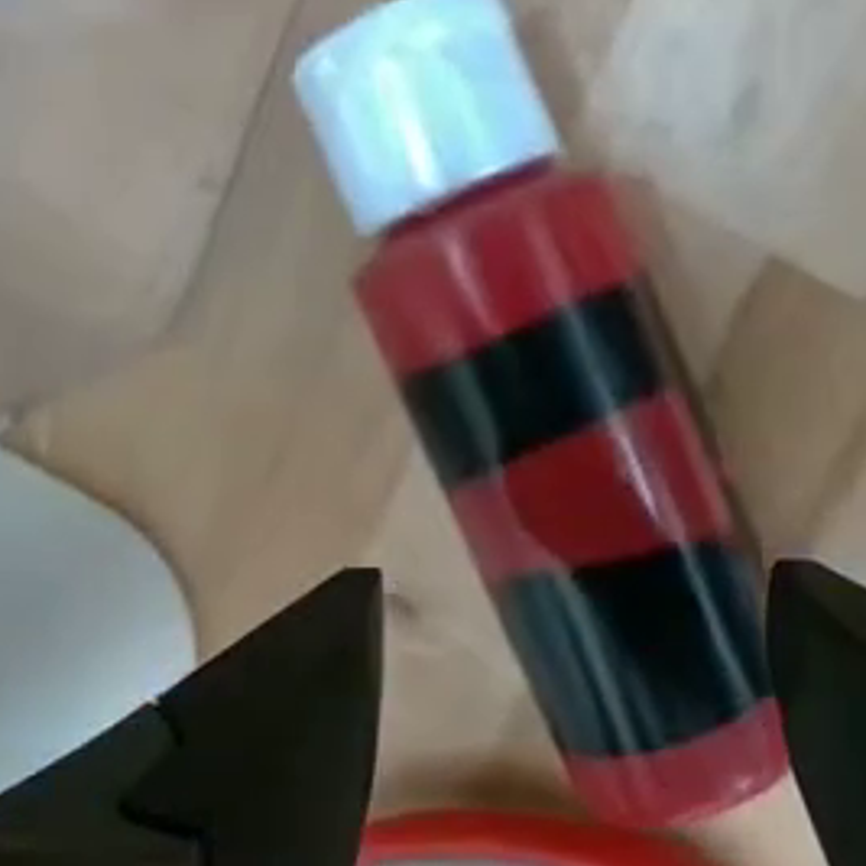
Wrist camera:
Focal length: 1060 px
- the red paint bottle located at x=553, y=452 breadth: 3.2 cm
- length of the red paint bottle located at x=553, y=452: 10.2 cm
